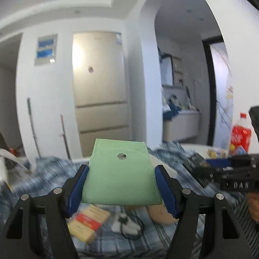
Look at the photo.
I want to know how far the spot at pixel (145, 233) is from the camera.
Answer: 174mm
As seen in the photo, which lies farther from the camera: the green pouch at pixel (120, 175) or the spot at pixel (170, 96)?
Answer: the spot at pixel (170, 96)
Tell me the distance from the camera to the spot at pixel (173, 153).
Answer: 462mm
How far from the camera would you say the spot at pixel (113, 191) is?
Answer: 99mm
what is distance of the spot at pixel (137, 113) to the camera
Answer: 1647mm
